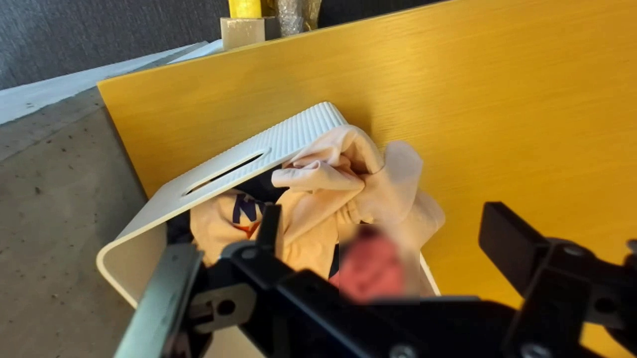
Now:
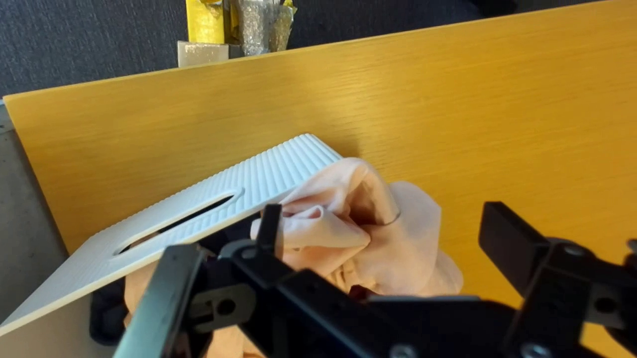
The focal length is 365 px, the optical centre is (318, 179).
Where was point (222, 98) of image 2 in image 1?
[257, 75]
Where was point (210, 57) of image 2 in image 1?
[249, 31]
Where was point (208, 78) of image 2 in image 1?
[245, 59]
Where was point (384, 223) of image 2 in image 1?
[372, 173]
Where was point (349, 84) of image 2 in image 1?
[360, 58]
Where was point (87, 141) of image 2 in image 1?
[157, 112]
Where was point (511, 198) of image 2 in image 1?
[510, 153]
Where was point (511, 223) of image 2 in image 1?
on the gripper
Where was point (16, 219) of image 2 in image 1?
[113, 171]
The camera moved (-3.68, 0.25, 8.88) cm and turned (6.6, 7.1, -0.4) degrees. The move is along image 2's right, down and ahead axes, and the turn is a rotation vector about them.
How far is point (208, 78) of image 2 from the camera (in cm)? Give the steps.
In image 1: (245, 59)
Lens distortion: small
Corrected for the turn = (245, 59) rotated by (-6.6, -7.1, 0.4) degrees = (200, 100)
Parallax in y = 100 - 78 = 22 px
Pixels from centre = 100 - 179 = -79 px
Depth = (focal length · move down - pixels from centre · move ahead) / parallax = (365 · 0.25 - (-79) · 8.88) / 22 = (91.25 - (-701.52)) / 22 = 792.77 / 22 = 36.0 cm
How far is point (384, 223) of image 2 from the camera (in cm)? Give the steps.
In image 1: (372, 173)
Lens distortion: small
Corrected for the turn = (372, 173) rotated by (-6.6, -7.1, 0.4) degrees = (326, 215)
Parallax in x = 326 - 384 = -58 px
Pixels from centre = 326 - 318 = 8 px
Depth = (focal length · move right - pixels from centre · move ahead) / parallax = (365 · (-3.68) - 8 · 8.88) / (-58) = (-1343.2 - 71.04) / (-58) = -1414.24 / (-58) = 24.4 cm
